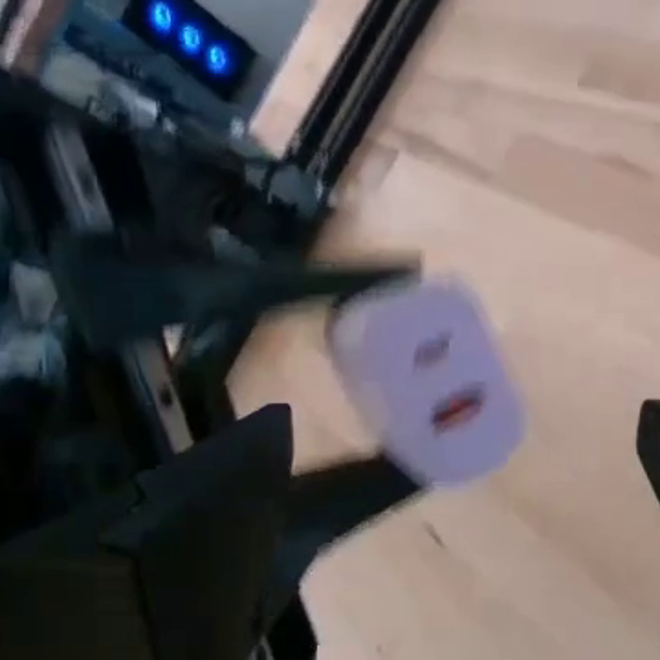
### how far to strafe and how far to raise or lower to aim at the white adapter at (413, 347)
1.2 cm left / 0.6 cm up

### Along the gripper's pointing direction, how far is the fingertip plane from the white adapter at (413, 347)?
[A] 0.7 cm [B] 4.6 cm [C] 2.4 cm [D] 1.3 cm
C

